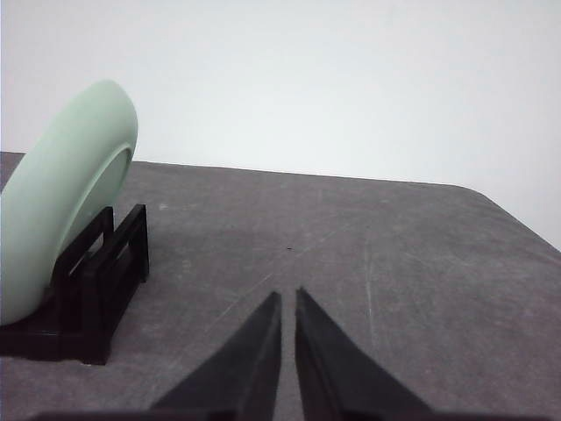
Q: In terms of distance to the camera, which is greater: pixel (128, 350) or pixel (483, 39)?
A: pixel (483, 39)
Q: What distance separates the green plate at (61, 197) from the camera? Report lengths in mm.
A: 232 mm
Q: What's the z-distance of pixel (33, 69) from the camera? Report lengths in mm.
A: 666 mm
